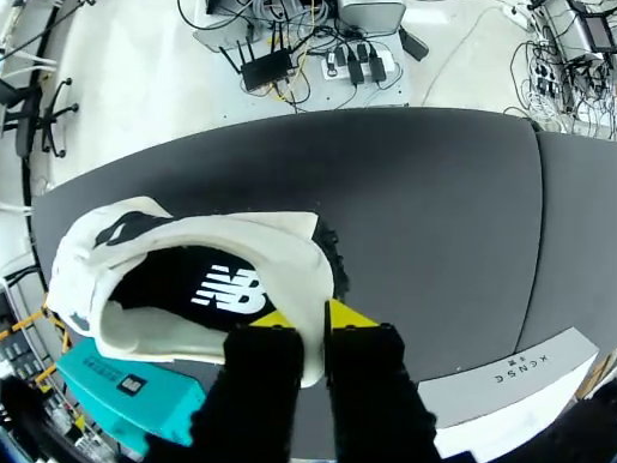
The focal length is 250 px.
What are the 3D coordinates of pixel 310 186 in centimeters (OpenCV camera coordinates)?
(0.3, -5.0, 28.0)

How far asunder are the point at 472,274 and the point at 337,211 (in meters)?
0.199

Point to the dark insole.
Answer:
(204, 289)

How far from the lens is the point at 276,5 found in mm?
683

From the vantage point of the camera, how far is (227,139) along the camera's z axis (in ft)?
0.921

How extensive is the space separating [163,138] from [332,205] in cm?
121.0

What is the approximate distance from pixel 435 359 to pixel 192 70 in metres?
1.444

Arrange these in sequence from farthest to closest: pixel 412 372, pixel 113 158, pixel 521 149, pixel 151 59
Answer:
1. pixel 113 158
2. pixel 151 59
3. pixel 412 372
4. pixel 521 149

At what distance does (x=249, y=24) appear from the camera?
66.4 centimetres

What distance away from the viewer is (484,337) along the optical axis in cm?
29.5

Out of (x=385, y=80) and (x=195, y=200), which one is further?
(x=385, y=80)

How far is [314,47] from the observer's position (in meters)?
0.771

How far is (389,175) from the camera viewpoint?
266mm

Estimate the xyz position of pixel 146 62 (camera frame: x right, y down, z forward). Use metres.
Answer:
(-0.965, -0.962, 1.006)

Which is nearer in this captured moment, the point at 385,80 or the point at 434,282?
the point at 434,282

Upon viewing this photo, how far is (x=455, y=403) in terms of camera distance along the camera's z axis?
257mm

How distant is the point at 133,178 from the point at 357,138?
12.89 inches

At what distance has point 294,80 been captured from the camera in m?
0.829
